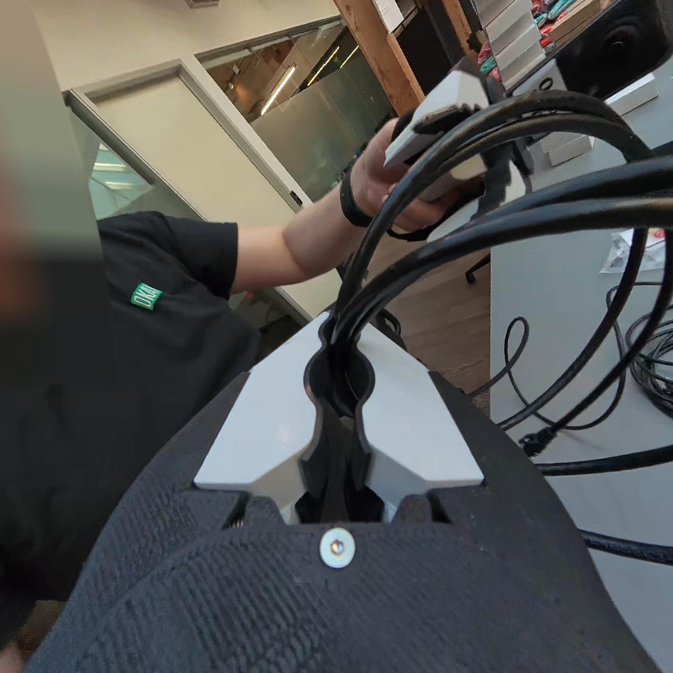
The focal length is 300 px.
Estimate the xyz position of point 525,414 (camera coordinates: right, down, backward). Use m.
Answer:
(0.214, 0.088, -0.333)

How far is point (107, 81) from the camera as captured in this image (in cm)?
194.3

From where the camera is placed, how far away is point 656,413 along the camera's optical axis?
40.1cm

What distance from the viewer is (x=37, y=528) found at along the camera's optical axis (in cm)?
24.4

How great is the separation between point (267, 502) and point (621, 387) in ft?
1.942

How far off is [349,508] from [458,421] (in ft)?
1.289

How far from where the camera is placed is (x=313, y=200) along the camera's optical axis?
326.9 centimetres

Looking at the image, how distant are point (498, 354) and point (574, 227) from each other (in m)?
0.649

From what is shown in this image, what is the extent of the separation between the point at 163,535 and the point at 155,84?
322.5cm

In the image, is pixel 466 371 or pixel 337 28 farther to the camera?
pixel 337 28

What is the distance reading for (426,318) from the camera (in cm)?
217.9

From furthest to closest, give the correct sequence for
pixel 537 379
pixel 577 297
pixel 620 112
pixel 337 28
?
pixel 337 28 → pixel 620 112 → pixel 577 297 → pixel 537 379

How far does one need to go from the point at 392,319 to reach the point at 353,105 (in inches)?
171.06

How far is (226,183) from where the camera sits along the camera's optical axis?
2.508m

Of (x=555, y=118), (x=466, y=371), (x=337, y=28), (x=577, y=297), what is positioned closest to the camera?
(x=555, y=118)

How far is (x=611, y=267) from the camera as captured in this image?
593 millimetres

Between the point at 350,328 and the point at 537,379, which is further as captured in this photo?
the point at 537,379

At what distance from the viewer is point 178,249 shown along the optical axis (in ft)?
1.358

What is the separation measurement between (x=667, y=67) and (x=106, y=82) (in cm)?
279.7

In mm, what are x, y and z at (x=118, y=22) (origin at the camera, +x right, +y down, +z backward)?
(-1495, -2151, -2112)

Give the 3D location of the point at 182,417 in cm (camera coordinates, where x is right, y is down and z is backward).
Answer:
(-16.4, 8.6, -32.0)

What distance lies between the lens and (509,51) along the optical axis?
1.198m

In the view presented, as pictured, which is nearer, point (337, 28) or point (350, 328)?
point (350, 328)
